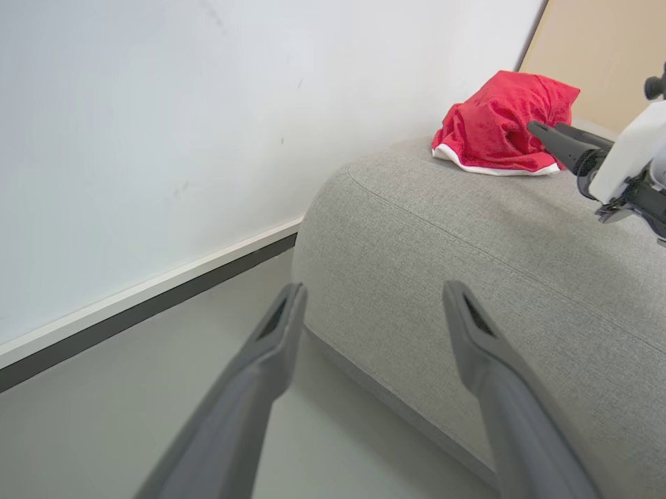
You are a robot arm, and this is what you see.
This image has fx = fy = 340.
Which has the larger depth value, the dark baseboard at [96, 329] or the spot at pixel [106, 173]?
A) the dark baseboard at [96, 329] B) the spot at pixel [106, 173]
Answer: A
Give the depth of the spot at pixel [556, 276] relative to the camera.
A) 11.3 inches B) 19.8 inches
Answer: A
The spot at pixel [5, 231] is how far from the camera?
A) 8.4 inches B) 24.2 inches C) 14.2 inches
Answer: C
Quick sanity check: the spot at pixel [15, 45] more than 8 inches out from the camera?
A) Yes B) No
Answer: A
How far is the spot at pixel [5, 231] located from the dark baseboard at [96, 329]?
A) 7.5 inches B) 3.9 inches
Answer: A
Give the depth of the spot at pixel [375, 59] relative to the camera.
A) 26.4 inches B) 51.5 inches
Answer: A
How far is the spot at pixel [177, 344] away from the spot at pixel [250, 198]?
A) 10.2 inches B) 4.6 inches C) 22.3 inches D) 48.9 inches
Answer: A
